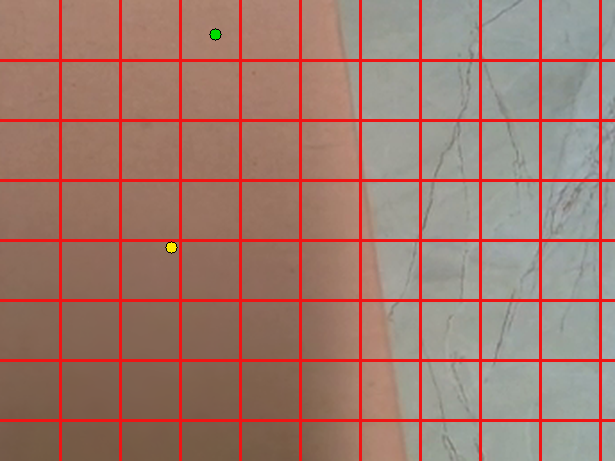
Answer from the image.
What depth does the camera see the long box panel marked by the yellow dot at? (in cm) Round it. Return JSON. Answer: {"value_cm": 6}
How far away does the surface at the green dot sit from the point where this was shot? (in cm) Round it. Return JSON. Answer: {"value_cm": 7}
